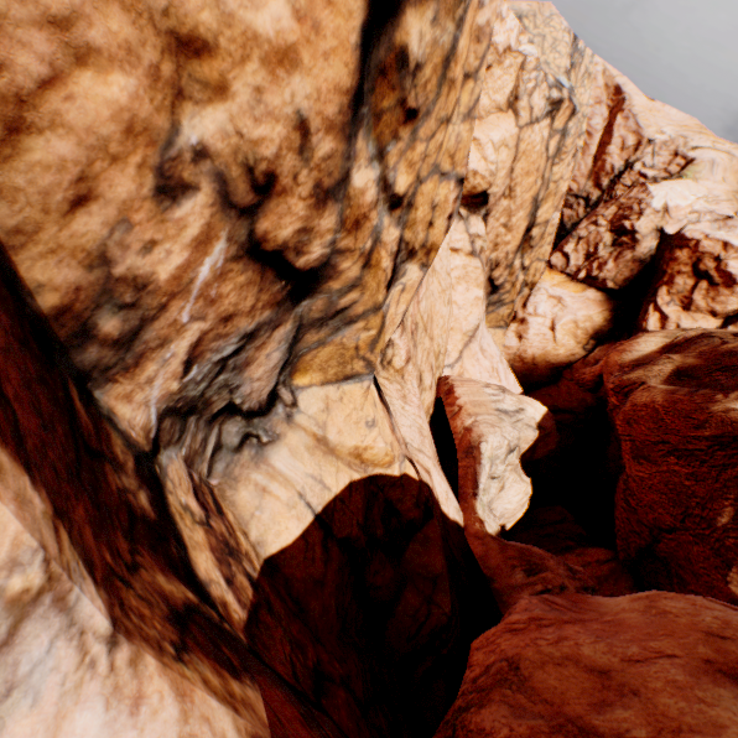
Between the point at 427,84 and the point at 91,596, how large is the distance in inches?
325

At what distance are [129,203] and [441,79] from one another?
5.86 m

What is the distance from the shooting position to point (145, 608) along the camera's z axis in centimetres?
363

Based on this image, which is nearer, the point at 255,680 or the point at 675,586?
the point at 255,680

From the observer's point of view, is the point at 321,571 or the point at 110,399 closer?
the point at 110,399

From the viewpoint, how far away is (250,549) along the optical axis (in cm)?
805

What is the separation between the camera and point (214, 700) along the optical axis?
11.1 ft

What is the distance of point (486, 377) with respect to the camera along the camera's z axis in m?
24.4

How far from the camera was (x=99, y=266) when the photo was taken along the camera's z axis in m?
4.30

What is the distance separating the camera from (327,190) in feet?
21.4

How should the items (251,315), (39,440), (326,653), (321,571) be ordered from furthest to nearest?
1. (321,571)
2. (326,653)
3. (251,315)
4. (39,440)

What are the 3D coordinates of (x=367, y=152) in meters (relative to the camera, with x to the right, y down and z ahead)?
(-0.03, -3.62, 6.75)

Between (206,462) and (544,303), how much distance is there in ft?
112

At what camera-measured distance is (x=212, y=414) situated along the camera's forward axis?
8.12 meters

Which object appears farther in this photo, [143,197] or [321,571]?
[321,571]

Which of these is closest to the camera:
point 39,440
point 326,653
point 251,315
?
point 39,440

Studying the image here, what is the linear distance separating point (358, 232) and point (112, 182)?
15.1 feet

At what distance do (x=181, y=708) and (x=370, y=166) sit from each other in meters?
7.51

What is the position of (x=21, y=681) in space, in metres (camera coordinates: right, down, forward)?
(-2.02, 1.82, 2.28)

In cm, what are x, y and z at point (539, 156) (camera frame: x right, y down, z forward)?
(1098, -1365, 2581)

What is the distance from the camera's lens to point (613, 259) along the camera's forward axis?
34.3 meters

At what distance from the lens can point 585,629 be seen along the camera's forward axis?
652cm

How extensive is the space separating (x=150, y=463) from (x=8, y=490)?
154 inches
